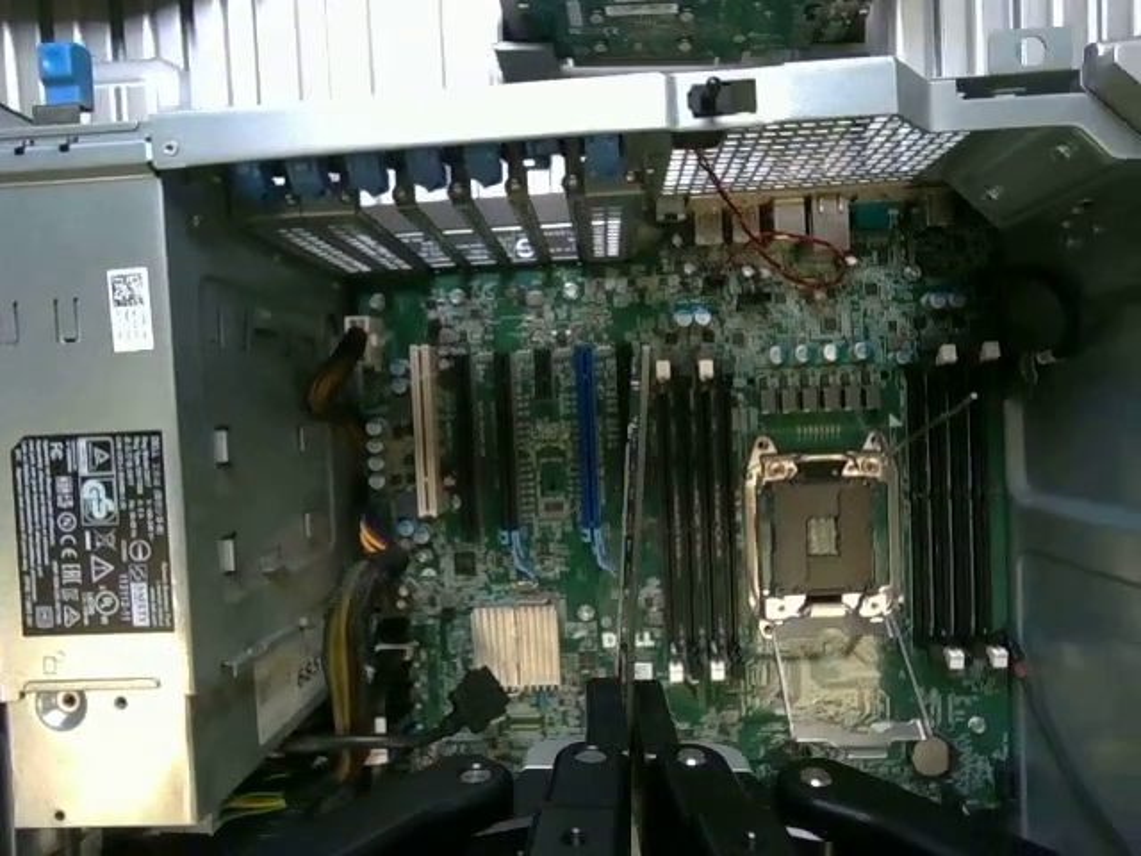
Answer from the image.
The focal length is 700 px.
Ignore everything else; how wide is the CPU socket at pixel (822, 509)?

About 7.7 cm.

Find the depth of the CPU socket at pixel (822, 509).

Roughly 35.5 cm.

